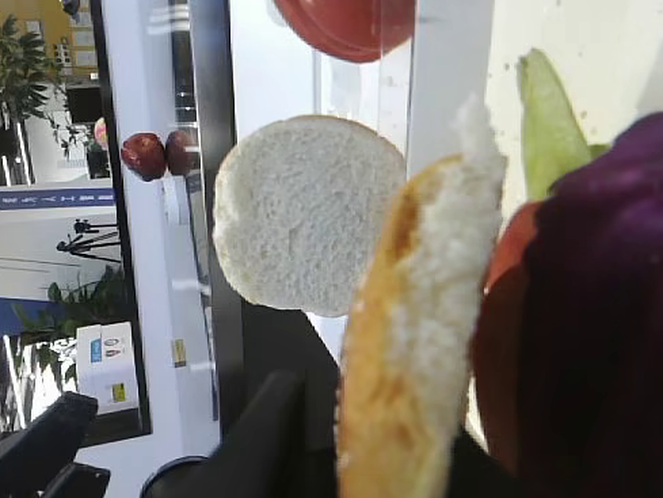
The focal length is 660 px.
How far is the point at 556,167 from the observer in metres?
0.15

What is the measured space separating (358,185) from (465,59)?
6.9cm

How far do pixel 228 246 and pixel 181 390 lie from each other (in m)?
1.41

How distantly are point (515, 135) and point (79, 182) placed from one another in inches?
171.43

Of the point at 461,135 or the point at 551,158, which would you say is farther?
the point at 461,135

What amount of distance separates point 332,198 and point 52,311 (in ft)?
14.22

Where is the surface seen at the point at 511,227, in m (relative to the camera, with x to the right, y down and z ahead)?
(0.042, -0.005, 0.153)

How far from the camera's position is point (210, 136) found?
2.405 feet

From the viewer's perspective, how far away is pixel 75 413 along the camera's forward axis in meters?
0.40

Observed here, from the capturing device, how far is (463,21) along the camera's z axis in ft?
0.71

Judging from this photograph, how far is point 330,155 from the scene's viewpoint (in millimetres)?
261

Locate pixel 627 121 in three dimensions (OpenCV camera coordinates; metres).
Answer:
(0.074, -0.032, 0.164)

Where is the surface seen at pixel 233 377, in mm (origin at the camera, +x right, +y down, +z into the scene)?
(-129, 171, 885)

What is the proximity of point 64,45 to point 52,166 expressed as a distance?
81.3 centimetres

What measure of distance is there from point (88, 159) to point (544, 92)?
482.6cm

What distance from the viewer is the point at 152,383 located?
160.7 centimetres

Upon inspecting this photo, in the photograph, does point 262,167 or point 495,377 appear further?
point 262,167

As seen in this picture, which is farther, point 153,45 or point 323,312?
point 153,45

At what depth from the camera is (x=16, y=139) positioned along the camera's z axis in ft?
15.14

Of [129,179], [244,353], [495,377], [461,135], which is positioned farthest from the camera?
[129,179]

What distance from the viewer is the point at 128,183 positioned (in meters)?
1.40

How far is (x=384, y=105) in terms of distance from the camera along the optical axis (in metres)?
0.31

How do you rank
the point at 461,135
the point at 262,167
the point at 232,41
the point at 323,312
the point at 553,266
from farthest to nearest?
the point at 232,41 → the point at 323,312 → the point at 262,167 → the point at 461,135 → the point at 553,266
